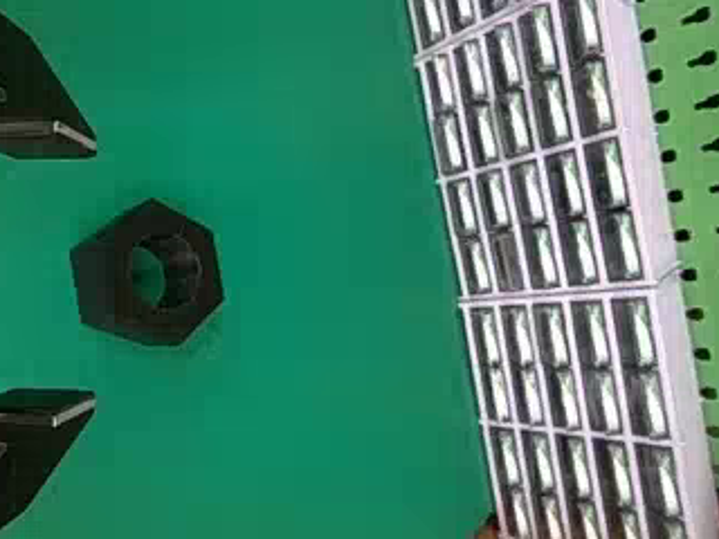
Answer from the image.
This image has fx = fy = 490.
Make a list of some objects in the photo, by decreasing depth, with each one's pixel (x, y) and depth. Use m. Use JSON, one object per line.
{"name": "white grid light panel", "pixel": [549, 180], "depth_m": 0.549}
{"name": "black hexagonal nut", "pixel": [185, 248], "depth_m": 0.336}

